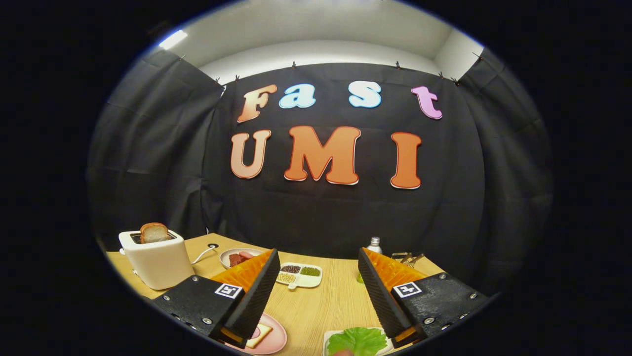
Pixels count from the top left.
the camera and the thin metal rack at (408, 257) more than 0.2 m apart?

yes

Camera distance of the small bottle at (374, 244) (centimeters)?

Somewhere near 43.1 cm.

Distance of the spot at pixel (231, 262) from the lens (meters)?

The depth is 0.429 m.

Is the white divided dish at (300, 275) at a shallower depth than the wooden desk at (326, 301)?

no

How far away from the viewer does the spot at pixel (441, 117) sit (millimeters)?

I'd estimate 666 mm.

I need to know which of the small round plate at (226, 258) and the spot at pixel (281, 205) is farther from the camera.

My answer is the spot at pixel (281, 205).

